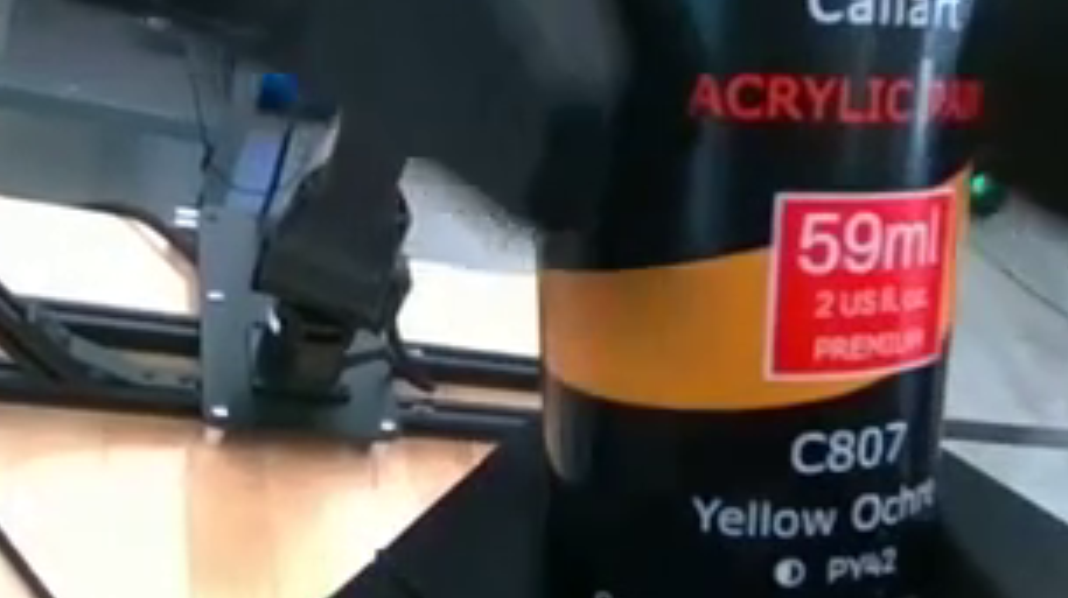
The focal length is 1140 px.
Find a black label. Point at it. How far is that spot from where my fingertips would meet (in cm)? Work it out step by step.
Where the fingertips would meet: pixel (725, 468), depth: about 10.9 cm
Black label: pixel (747, 505), depth: about 7.8 cm
Ahead = object depth - fingertip depth = 7.8 - 10.9 = -3.1 cm
Right of the fingertips: about -0.1 cm
Down from the fingertips: about -0.3 cm
Total distance = sqrt(ahead^2 + right^2 + down^2) = sqrt((-3.1)^2 + (-0.1)^2 + (-0.3)^2) = 3.1 cm
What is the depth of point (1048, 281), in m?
3.684
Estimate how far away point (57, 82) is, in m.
1.926
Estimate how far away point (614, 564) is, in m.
0.082
